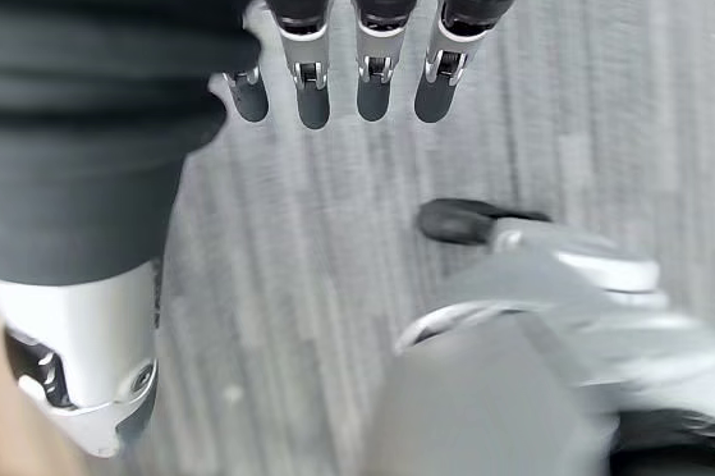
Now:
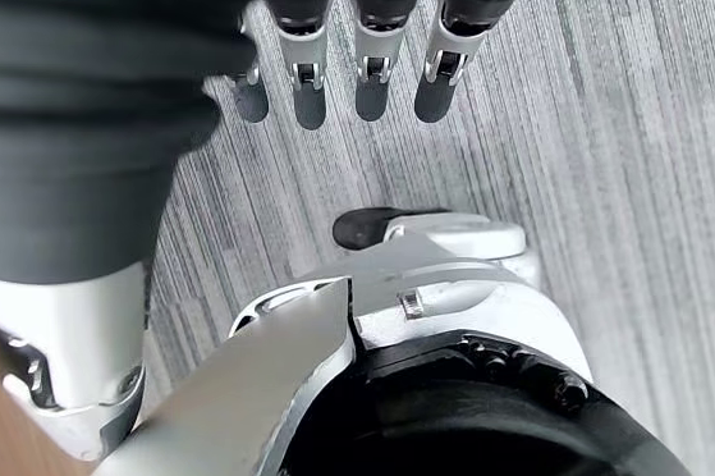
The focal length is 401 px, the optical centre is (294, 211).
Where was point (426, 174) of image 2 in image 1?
[367, 256]
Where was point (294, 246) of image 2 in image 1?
[242, 306]
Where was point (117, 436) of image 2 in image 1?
on the gripper
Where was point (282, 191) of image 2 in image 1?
[234, 254]
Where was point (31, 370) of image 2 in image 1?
on the gripper
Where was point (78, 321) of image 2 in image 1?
on the gripper
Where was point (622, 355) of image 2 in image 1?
hidden
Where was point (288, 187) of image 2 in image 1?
[241, 251]
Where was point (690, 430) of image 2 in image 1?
out of view
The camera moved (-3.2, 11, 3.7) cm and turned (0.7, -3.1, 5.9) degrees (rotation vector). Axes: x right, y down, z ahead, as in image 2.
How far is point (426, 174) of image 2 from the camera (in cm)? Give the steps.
Match in image 1: (367, 256)
Lens distortion: small
Corrected for the turn = (367, 256) rotated by (-0.7, 3.1, -5.9) degrees = (394, 253)
Shift in y = 253 - 174 = 79 px
Pixels from centre = 253 - 211 = 42 px
Depth = (focal length · move down - pixels from centre · move ahead) / shift = (401 · 11 - 42 · 3.7) / 79 = (4411 - 155.4) / 79 = 4255.6 / 79 = 53.9 cm
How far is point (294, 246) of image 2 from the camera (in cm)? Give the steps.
Match in image 1: (242, 306)
Lens distortion: small
Corrected for the turn = (242, 306) rotated by (-0.7, 3.1, -5.9) degrees = (274, 314)
Shift in y = 314 - 246 = 68 px
Pixels from centre = 314 - 211 = 103 px
Depth = (focal length · move down - pixels from centre · move ahead) / shift = (401 · 11 - 103 · 3.7) / 68 = (4411 - 381.1) / 68 = 4029.9 / 68 = 59.3 cm
